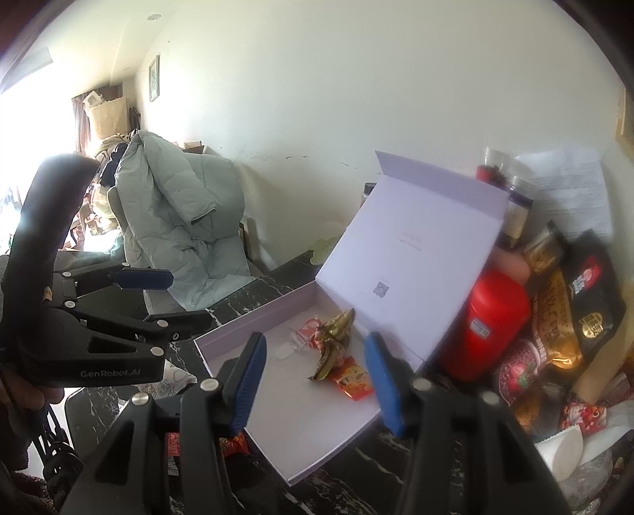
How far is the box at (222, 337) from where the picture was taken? 331 millimeters
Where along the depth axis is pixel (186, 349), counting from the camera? 352 millimeters
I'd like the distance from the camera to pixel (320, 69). 455 millimeters
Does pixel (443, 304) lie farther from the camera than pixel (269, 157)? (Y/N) N
